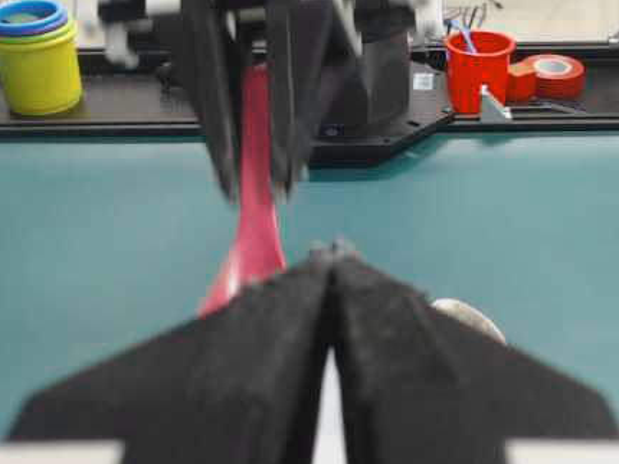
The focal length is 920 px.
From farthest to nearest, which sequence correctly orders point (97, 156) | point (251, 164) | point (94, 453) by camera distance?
point (97, 156)
point (251, 164)
point (94, 453)

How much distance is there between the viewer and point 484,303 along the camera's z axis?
1.927 ft

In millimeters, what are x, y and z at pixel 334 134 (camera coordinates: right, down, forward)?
(20, -79, 743)

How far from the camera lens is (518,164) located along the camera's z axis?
2.415 ft

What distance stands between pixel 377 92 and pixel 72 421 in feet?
2.253

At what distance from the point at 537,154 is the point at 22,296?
0.416m

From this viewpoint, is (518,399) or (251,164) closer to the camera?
(518,399)

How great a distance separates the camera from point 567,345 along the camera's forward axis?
21.80 inches

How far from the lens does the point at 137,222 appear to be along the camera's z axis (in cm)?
67.7

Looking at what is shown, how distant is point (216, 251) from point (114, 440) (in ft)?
1.909

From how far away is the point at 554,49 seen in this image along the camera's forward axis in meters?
0.915

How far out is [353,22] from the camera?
12.48 inches

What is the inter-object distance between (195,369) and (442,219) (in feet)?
1.996

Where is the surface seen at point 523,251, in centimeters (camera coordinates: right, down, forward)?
(14.9, 1.4, 63.4)

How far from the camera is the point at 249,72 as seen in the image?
0.301 meters

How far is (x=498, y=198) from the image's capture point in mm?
696

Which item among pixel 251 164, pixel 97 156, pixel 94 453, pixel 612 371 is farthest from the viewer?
pixel 97 156

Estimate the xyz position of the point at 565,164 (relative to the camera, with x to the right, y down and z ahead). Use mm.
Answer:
(206, -54, 734)

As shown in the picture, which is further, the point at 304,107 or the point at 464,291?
the point at 464,291

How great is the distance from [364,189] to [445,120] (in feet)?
0.374

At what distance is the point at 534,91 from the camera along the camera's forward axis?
0.847 metres

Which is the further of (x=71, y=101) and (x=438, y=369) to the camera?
(x=71, y=101)

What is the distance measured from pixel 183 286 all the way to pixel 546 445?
21.98 inches
